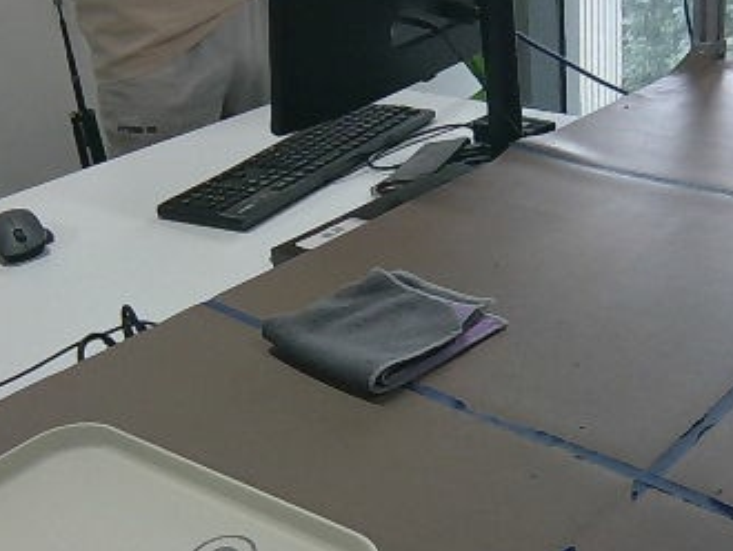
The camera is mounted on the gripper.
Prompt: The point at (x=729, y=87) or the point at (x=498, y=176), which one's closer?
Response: the point at (x=498, y=176)

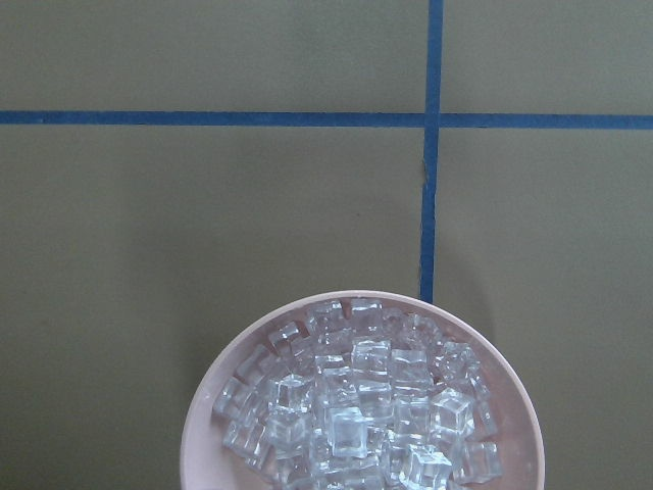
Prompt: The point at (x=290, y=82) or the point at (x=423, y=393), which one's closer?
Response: the point at (x=423, y=393)

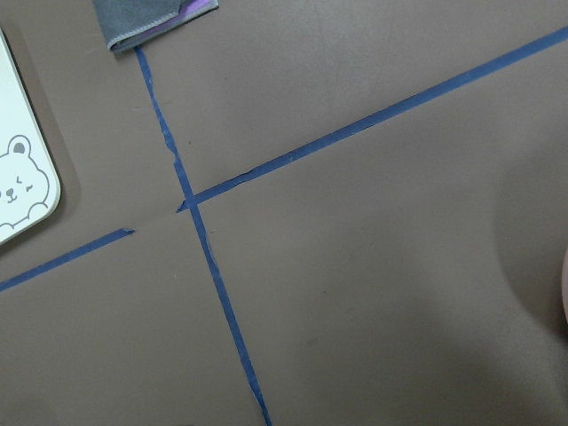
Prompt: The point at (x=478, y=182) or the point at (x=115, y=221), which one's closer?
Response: the point at (x=478, y=182)

